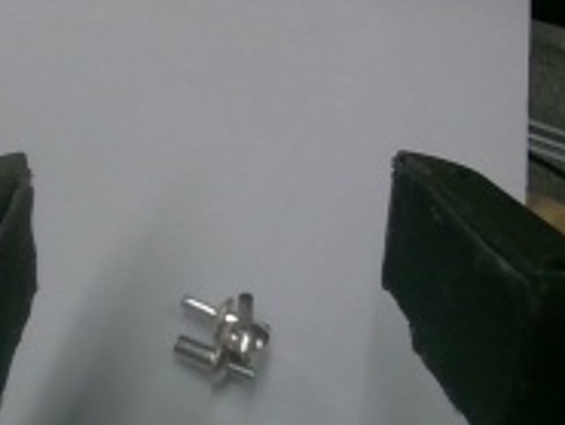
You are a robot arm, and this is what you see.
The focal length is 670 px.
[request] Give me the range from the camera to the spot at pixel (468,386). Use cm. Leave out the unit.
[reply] 9
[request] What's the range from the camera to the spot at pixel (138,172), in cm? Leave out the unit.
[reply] 16
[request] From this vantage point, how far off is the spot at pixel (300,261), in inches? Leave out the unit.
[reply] 6
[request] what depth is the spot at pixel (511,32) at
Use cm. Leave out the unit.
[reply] 25
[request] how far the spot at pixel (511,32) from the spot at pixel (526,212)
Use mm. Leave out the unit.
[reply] 181
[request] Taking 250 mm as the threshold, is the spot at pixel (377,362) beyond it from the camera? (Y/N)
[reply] N
